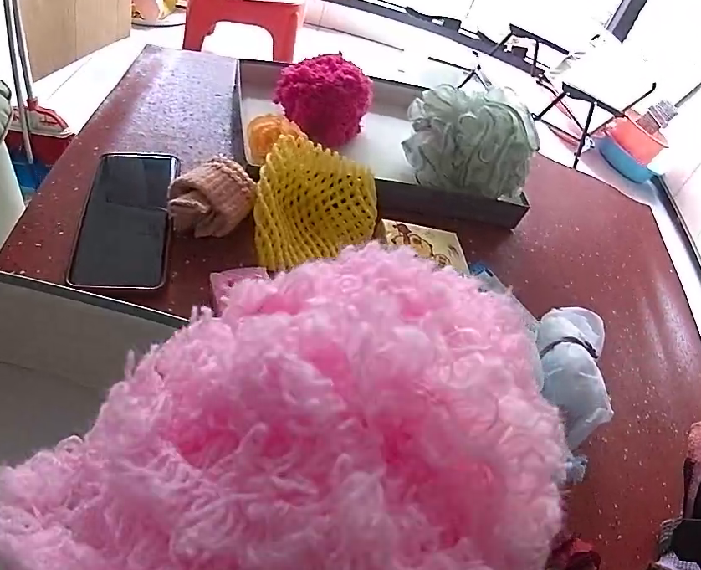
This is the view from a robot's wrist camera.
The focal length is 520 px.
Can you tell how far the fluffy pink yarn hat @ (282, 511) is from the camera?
~59 mm

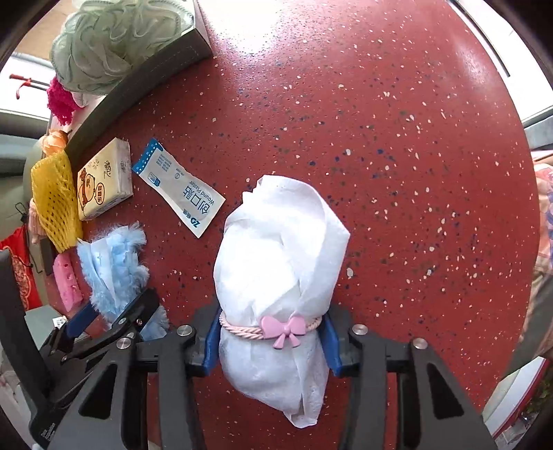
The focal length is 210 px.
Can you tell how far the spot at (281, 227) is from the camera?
~90 mm

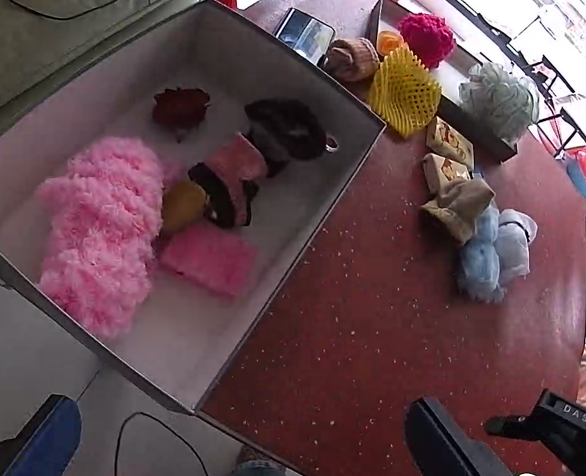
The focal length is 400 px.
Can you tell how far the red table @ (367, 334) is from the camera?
~367 mm

